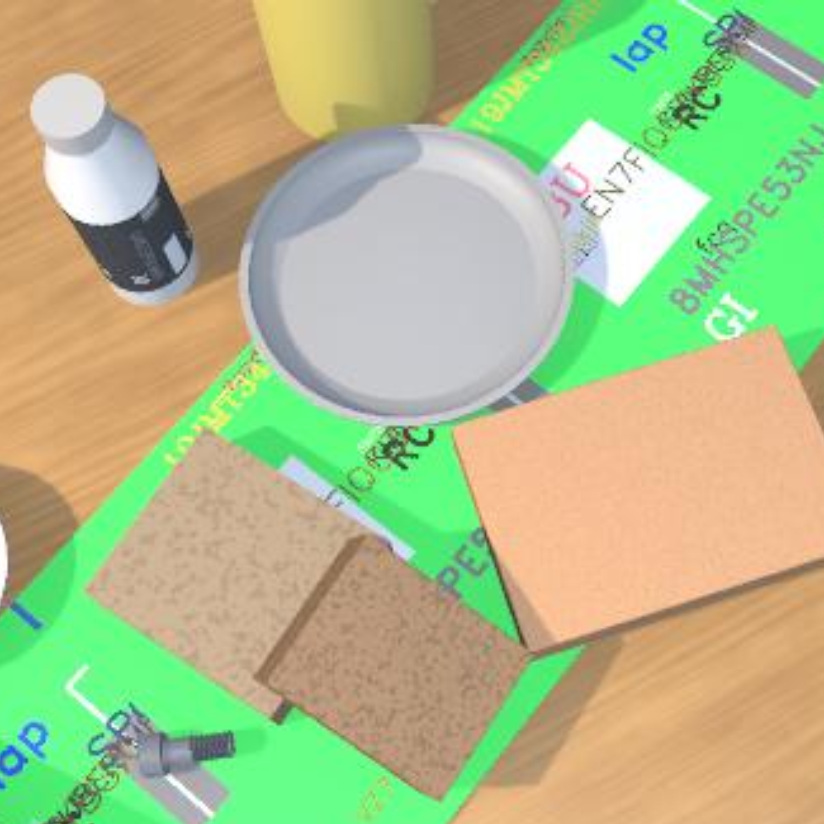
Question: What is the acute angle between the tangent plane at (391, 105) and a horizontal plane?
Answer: 90°

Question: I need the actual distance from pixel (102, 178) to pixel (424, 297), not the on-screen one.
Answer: 6 in

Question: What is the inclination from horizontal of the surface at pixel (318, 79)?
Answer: 90°

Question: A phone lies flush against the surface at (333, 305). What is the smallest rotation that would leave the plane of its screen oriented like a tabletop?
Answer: 0°

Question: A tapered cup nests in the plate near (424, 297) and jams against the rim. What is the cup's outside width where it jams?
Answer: 6 in

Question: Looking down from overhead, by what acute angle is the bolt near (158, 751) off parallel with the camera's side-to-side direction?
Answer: 8°

